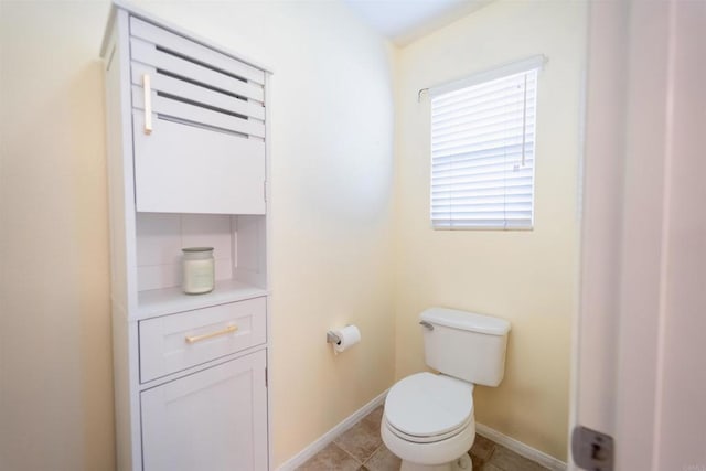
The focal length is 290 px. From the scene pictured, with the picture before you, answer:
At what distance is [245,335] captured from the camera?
1.09 meters

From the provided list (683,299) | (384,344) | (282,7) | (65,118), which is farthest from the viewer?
(384,344)

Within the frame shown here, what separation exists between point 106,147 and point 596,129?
135 cm

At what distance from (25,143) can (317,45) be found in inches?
49.6

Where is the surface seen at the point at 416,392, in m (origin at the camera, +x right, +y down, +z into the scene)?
(0.31, 0.76, 1.43)

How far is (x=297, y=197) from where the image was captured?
4.83 feet

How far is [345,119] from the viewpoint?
5.60 feet

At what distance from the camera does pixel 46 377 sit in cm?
96

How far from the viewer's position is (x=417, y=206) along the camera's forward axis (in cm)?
199

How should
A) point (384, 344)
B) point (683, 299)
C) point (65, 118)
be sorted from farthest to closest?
point (384, 344), point (65, 118), point (683, 299)

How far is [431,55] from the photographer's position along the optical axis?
1885 millimetres

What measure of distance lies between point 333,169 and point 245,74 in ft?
2.23

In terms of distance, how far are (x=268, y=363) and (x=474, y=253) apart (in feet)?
4.13

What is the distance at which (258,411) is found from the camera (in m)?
1.15

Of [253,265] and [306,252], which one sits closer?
[253,265]

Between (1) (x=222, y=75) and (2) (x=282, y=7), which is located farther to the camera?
(2) (x=282, y=7)

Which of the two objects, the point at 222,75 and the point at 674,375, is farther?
the point at 222,75

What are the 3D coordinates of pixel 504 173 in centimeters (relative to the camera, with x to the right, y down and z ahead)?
(84, -34, 163)

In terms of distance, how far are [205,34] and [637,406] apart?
1.57m

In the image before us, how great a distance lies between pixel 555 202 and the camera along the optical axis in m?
1.48

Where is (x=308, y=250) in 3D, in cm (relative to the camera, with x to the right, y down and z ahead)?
(-23, 8, 153)

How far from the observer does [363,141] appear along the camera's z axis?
1815 mm

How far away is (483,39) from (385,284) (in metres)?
1.58
